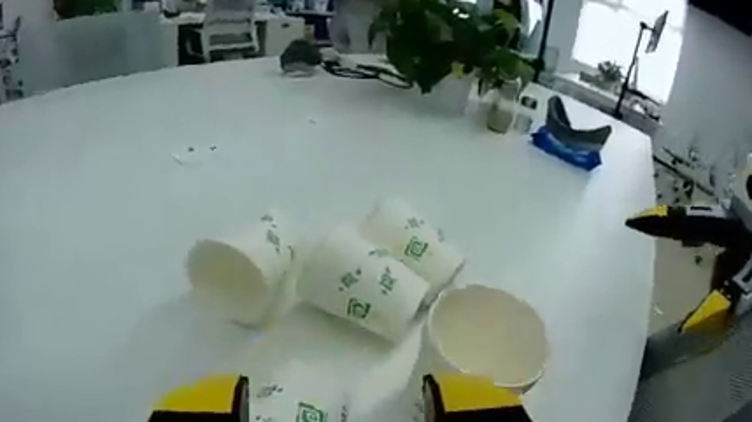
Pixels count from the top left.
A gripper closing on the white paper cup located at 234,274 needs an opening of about 0.062 m.
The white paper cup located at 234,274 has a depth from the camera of 0.250 m.
